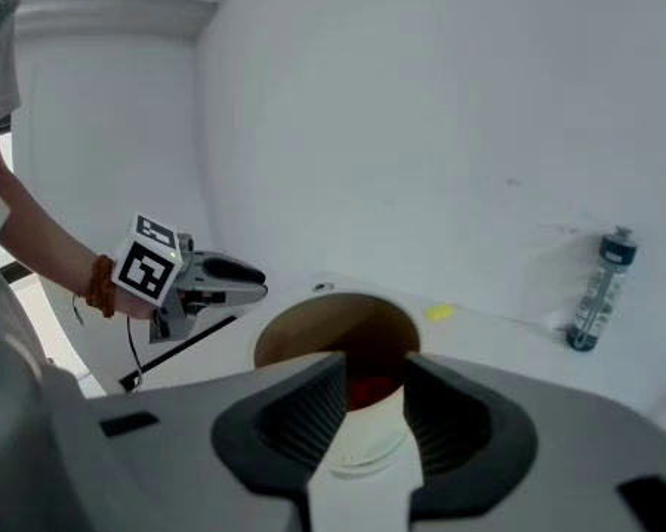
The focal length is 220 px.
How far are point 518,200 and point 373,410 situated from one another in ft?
1.41

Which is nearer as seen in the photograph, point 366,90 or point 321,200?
point 366,90

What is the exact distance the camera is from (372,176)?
20.29 inches

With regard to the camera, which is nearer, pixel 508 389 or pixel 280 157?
pixel 508 389

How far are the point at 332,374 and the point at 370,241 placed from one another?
0.52 m

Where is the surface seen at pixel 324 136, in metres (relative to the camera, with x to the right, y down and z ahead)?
(-0.032, -0.355, 0.561)

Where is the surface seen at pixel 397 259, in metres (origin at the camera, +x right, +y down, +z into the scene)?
(0.166, -0.016, 0.561)

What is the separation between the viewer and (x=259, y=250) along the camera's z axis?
1033 mm

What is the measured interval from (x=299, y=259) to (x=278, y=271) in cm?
18.0

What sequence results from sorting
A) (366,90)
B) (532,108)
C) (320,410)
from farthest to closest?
1. (366,90)
2. (532,108)
3. (320,410)

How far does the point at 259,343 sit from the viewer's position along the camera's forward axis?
9.56 inches

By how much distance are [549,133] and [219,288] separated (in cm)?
58.0

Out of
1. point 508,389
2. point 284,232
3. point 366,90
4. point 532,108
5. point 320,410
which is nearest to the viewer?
point 508,389

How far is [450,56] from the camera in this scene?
28.6 cm

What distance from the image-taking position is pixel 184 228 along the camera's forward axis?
1.25 metres

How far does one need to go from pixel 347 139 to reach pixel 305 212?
11.01 inches

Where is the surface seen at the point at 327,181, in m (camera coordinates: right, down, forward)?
(-0.020, -0.242, 0.613)

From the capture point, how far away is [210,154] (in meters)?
1.06

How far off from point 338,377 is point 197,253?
1.006 feet

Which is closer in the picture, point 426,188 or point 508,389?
point 508,389

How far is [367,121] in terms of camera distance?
46.3 centimetres

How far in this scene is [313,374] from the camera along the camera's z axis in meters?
0.09

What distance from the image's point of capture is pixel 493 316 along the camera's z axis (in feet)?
1.43
